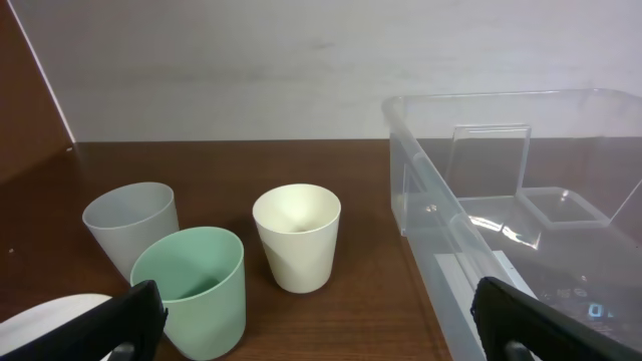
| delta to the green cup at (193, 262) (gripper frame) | left by 4.3 inches; down by 4.4 inches; forward by 5.8 inches |
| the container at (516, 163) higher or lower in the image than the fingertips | higher |
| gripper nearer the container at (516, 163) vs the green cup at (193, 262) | the green cup |
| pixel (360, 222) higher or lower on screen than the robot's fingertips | higher |
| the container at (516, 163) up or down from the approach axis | down |
